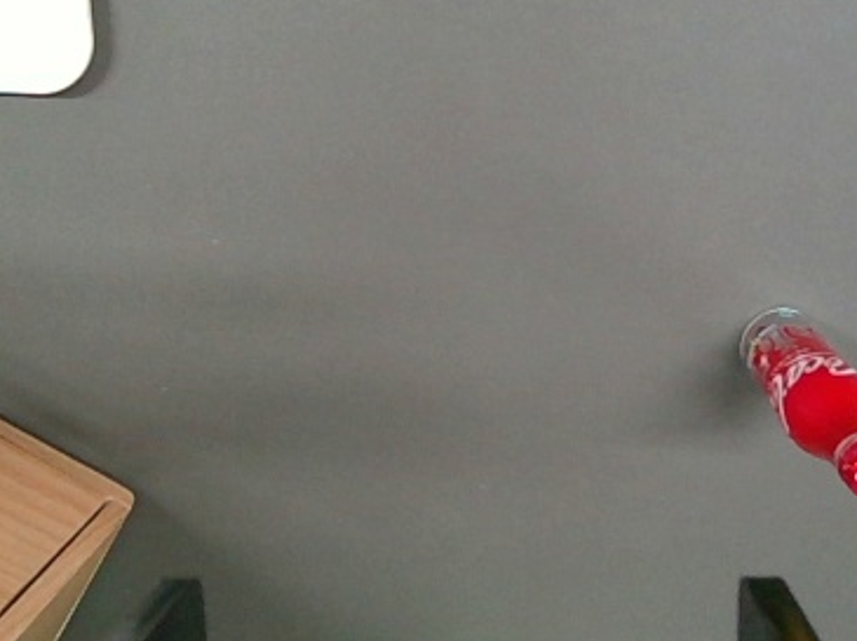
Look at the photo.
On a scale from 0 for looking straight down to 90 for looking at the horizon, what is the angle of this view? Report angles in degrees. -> 19
